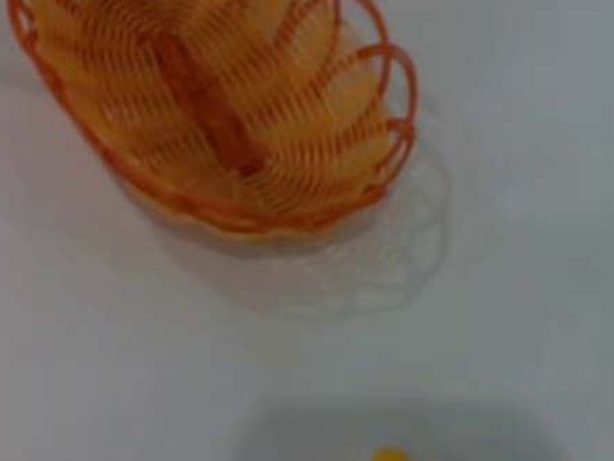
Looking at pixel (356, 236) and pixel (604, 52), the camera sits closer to pixel (356, 236).
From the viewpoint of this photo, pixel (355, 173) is thirty centimetres away.
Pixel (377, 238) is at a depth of thirty-two centimetres.
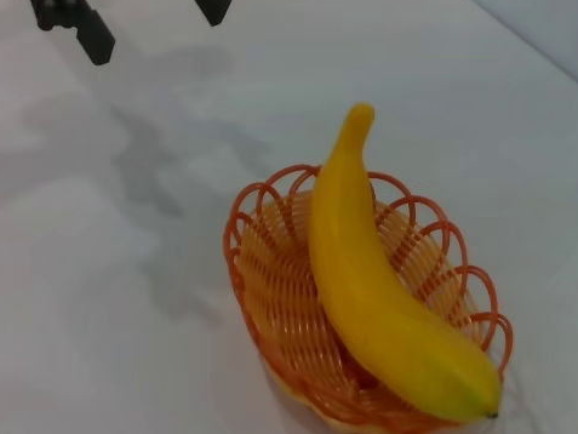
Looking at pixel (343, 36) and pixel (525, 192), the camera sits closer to pixel (525, 192).
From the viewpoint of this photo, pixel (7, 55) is fifty-nine centimetres away.
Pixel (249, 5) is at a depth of seventy centimetres.
